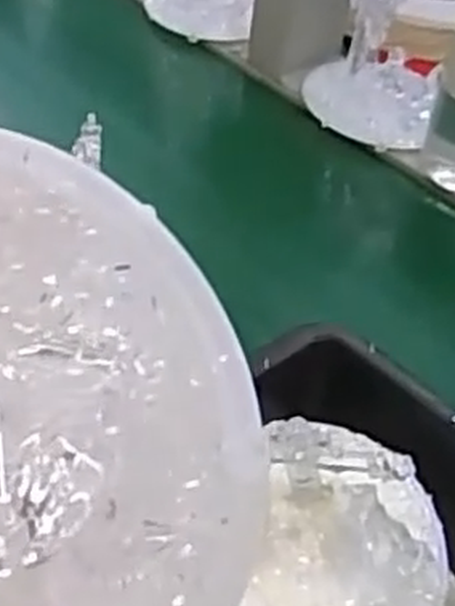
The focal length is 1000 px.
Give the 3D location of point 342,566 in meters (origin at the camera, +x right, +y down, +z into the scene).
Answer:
(0.051, 0.117, 0.436)

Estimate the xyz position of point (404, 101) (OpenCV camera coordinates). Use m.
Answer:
(0.140, -0.159, 0.808)

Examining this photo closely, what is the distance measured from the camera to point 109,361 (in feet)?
0.61

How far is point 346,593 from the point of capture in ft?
1.41

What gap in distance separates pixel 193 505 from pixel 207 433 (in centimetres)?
1.4

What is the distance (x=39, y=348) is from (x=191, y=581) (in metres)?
0.05

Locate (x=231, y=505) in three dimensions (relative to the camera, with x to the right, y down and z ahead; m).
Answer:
(0.001, 0.038, 0.187)

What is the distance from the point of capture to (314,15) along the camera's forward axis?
0.89 m

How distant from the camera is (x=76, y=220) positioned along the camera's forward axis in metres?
0.19

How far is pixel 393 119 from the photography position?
808 mm

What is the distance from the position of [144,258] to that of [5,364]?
3.4 centimetres

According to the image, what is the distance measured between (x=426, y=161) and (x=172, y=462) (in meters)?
0.66

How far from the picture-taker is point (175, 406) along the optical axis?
186mm

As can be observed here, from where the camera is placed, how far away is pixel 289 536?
44.3 centimetres

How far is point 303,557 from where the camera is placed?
17.20 inches

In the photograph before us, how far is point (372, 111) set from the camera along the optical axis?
81.2cm
